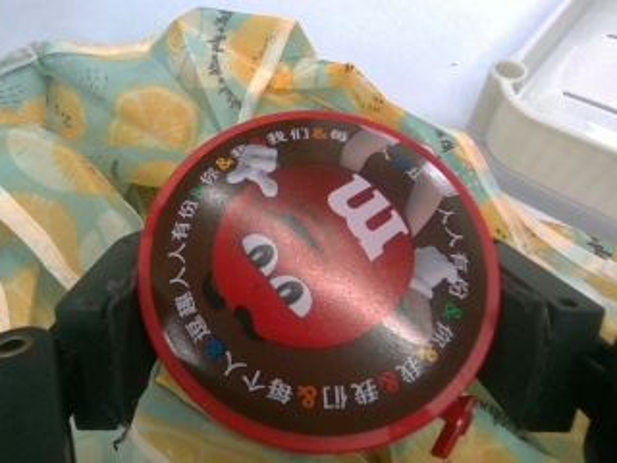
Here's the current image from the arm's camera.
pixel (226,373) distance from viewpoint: 2.6 in
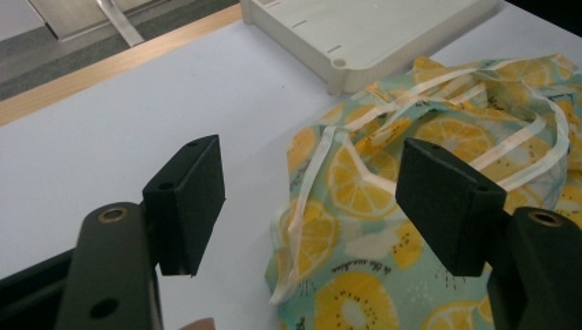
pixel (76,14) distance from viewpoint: 57.1 in
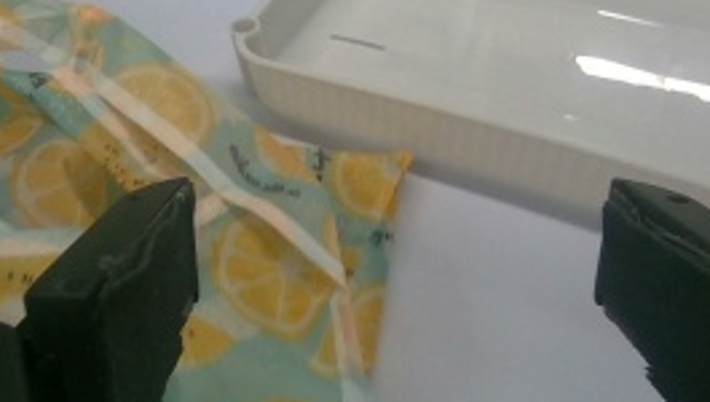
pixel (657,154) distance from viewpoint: 11.0 in
